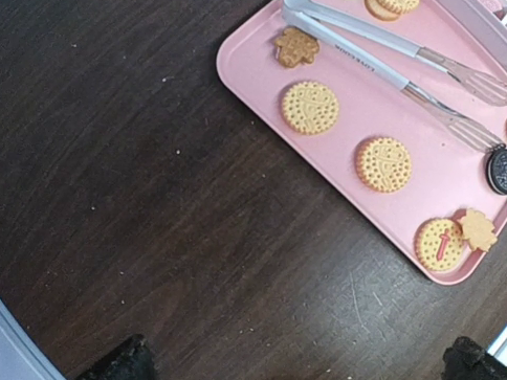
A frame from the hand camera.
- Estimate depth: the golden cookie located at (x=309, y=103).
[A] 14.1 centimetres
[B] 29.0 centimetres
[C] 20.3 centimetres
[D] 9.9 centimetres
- [B]
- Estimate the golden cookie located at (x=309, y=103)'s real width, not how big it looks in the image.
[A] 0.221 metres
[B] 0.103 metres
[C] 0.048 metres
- [C]
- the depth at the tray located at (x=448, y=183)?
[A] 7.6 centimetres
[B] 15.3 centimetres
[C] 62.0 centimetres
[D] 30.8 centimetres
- [D]
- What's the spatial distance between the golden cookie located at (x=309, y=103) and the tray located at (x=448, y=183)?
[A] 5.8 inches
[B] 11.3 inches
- [A]
